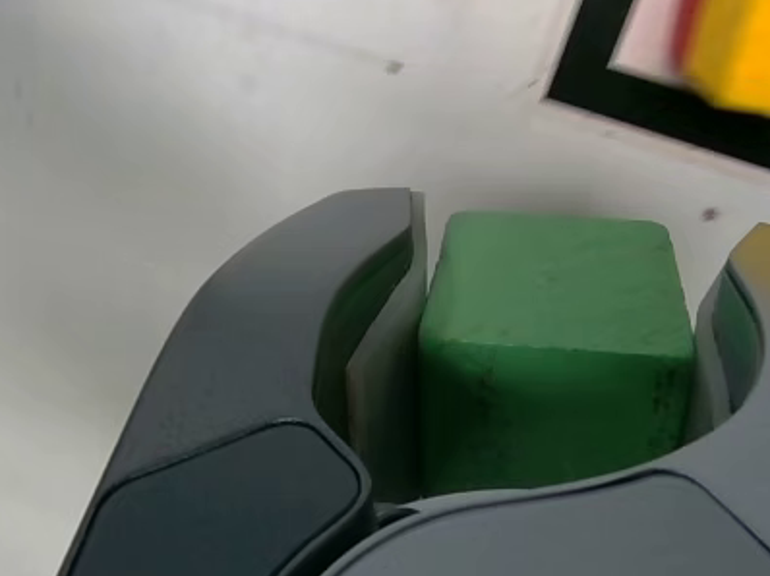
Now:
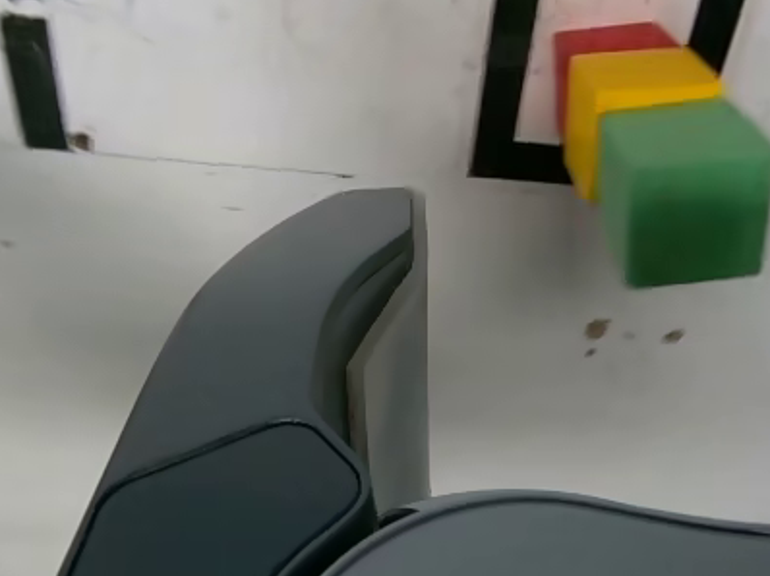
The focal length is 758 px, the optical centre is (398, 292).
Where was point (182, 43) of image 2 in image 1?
out of view
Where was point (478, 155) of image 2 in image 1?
[559, 78]
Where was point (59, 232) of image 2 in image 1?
[30, 68]
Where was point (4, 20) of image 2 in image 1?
out of view
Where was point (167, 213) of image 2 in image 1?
[166, 69]
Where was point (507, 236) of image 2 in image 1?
[574, 191]
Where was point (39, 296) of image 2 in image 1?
out of view
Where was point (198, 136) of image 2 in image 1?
out of view
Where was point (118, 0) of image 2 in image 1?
out of view
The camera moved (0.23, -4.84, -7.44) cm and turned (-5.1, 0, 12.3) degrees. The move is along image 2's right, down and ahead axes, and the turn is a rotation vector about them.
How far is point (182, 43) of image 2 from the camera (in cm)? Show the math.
Match in image 1: out of view, so can't triangulate
Depth by eye ≈ 29.4 cm
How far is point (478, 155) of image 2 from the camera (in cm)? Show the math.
Match in image 1: (559, 78)
Lens distortion: small
Corrected for the turn = (559, 78) rotated by (5.1, 0, -12.3) degrees = (506, -27)
Disparity in y = -27 - 155 = -182 px
Pixels from centre = -27 - 292 = -319 px
Depth = (focal length · move down - pixels from centre · move ahead) / disparity = (758 · (-4.84) - (-319) · (-7.44)) / (-182) = (-3668.72 - 2373.36) / (-182) = -6042.08 / (-182) = 33.2 cm
